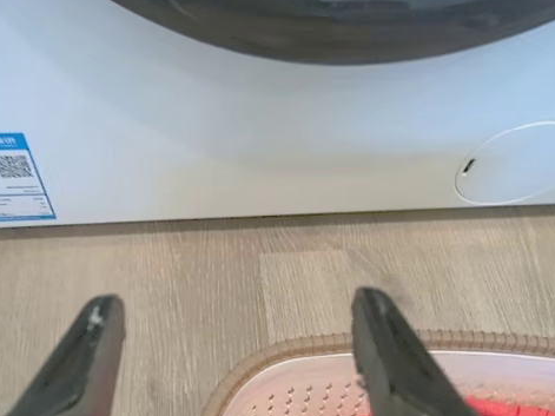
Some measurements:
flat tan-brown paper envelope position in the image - No flat tan-brown paper envelope in this image.
depth order the spot at <460, 271> vs the spot at <361, 109> - farther - The spot at <460, 271>.
the white front-loading washing machine @ <233, 124>–the spot at <189, 203> distance - 4.2 inches.
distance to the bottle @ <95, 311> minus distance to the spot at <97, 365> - Can't see any bottle.
the spot at <22, 157> camera depth - 17.5 inches.
